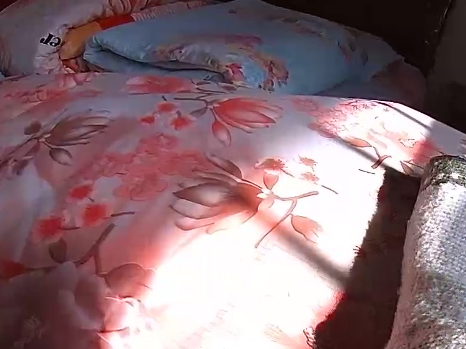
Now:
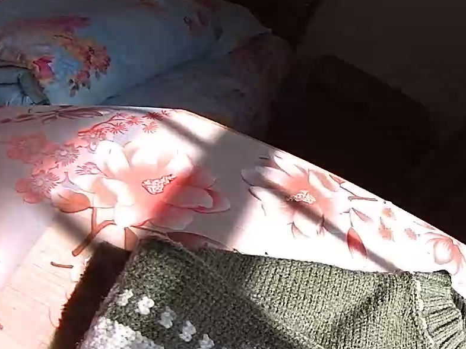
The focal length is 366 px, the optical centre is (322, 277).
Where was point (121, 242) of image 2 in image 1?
[400, 168]
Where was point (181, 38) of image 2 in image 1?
[339, 61]
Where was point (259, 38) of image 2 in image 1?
[395, 65]
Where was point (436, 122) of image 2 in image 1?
out of view
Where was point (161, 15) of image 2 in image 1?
[320, 40]
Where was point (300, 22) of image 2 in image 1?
[428, 51]
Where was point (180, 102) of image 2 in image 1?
hidden
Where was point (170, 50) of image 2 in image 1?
[331, 71]
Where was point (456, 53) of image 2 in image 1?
out of view
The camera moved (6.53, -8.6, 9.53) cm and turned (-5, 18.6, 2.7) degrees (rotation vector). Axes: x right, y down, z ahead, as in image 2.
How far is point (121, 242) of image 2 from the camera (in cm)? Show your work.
Match in image 1: (400, 168)
Lens distortion: too large to triangulate
Depth by eye ~ 15.4 cm
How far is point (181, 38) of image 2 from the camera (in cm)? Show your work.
Match in image 1: (339, 61)
Lens distortion: too large to triangulate
Depth by eye ~ 59.1 cm
